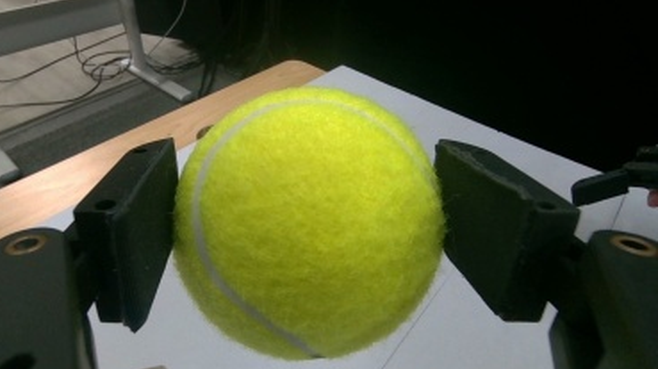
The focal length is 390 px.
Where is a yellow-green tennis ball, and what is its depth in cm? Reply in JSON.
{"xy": [309, 221], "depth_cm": 8.3}
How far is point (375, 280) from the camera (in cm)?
8.6
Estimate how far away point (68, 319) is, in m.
0.057
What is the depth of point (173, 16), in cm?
183.7
